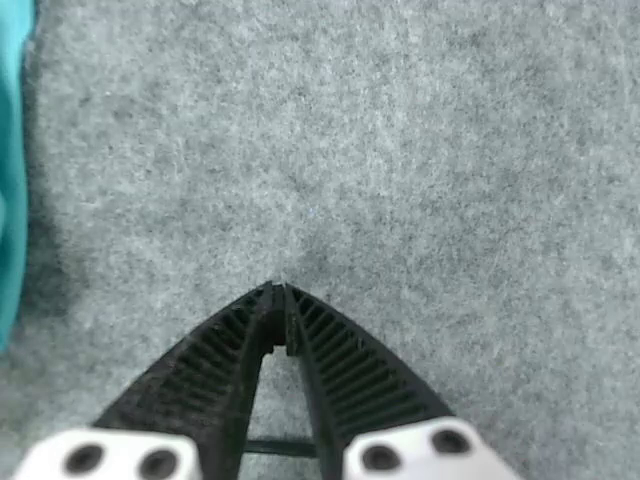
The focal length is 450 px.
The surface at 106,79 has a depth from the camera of 14.5 cm.
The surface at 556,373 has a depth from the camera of 15.4 cm.
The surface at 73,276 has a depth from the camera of 14.1 cm.
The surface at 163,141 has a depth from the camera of 14.6 cm.
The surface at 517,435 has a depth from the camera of 15.2 cm.
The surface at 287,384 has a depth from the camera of 14.5 cm.
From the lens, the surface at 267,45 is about 15.0 cm away.
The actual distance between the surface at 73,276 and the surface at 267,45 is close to 9.6 cm.
